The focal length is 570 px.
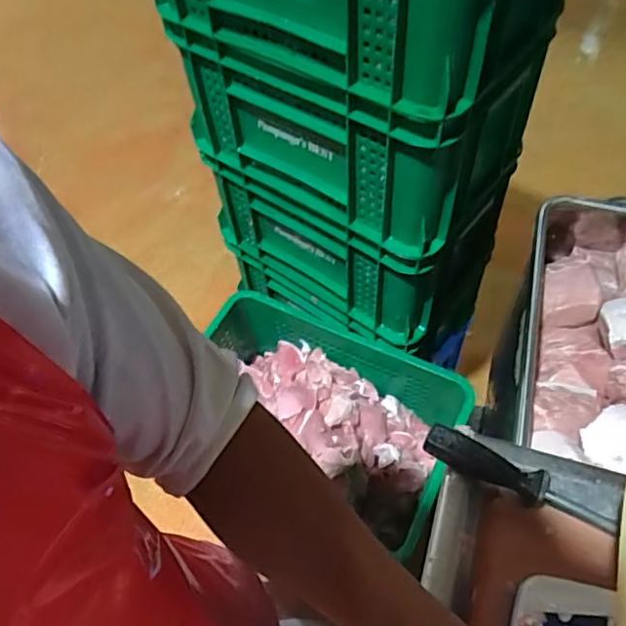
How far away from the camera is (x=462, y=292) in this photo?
1238mm

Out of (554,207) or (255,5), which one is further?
(554,207)

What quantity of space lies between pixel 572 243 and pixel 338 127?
2.025 feet

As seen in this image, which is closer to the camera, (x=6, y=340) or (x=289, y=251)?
(x=6, y=340)

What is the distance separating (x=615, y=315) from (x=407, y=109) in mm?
535

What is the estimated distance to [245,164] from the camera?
1.01m

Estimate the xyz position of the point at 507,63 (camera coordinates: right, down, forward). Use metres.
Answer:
(0.289, -0.370, 0.843)

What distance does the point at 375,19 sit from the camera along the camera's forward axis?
64.6 centimetres

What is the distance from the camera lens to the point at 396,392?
1175 mm

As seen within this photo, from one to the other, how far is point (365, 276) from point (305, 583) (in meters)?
0.71

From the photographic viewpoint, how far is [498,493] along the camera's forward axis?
596 mm

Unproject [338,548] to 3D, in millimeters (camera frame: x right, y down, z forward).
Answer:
(17, 155, 375)

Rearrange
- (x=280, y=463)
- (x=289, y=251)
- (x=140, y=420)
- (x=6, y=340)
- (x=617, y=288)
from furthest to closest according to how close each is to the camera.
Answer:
1. (x=289, y=251)
2. (x=617, y=288)
3. (x=280, y=463)
4. (x=140, y=420)
5. (x=6, y=340)

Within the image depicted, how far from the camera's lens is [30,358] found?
20.5 cm

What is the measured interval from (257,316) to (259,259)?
0.416ft

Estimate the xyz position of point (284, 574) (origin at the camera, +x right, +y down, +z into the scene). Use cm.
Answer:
(-1.9, 17.4, 37.9)

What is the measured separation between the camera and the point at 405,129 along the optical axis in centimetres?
71.7

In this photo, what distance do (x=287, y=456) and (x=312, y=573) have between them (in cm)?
7.7

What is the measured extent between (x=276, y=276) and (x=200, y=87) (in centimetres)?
43.7

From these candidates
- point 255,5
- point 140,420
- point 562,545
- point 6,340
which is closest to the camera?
point 6,340

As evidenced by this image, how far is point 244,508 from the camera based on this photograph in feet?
1.29

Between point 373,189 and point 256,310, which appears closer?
point 373,189

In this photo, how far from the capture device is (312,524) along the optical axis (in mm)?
383
